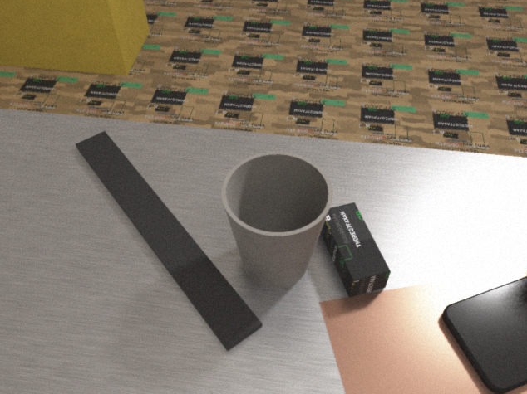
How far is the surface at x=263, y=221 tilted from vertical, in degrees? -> 8
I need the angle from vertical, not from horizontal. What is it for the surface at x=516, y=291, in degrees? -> 90
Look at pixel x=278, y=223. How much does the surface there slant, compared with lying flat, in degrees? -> 82
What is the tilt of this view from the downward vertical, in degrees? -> 40
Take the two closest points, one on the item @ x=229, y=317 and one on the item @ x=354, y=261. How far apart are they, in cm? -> 7.3
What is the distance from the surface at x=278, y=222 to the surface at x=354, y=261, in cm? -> 7.5
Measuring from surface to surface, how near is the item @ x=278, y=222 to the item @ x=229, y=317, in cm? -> 1.7
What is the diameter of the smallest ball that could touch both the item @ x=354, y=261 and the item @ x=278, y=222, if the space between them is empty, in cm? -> 1.4
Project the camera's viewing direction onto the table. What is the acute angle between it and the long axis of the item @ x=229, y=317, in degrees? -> 37
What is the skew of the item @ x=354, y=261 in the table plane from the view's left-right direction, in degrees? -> 74
